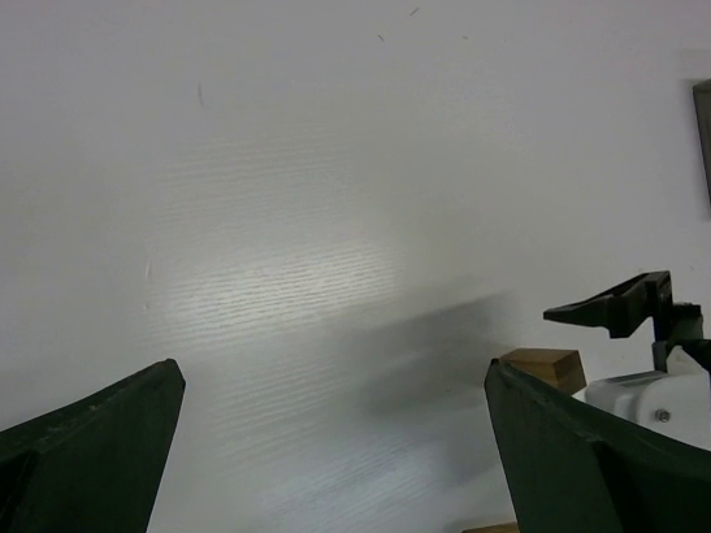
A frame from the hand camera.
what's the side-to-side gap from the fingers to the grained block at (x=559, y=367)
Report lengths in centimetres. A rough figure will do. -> 16 cm right, more or less.
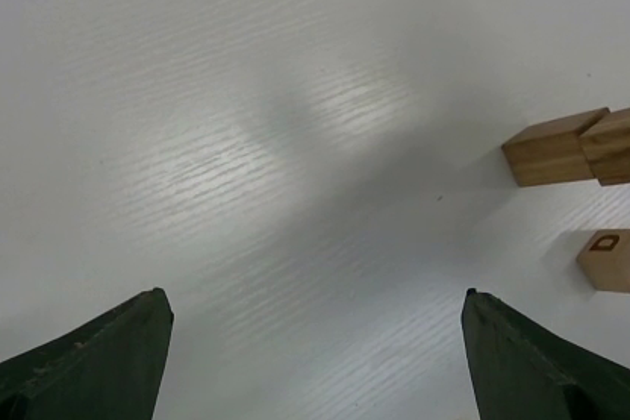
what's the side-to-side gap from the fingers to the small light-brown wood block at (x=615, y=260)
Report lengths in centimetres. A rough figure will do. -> 18 cm right, more or less.
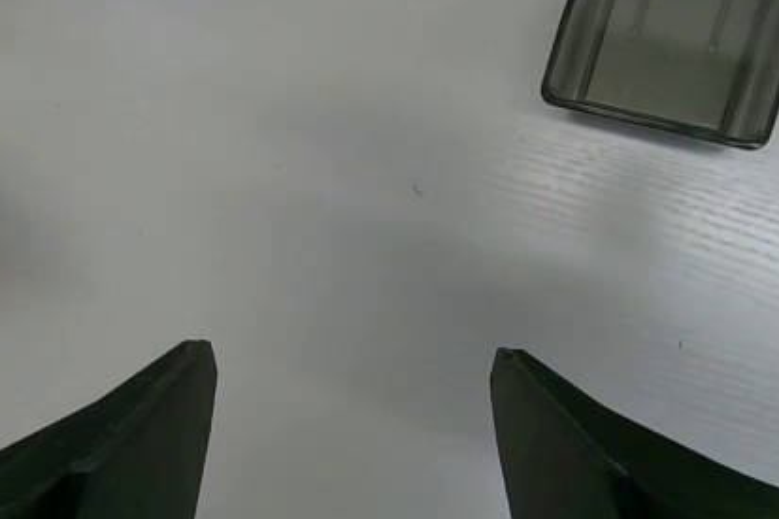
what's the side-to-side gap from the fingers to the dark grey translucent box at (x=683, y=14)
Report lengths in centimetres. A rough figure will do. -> 14 cm right, more or less.
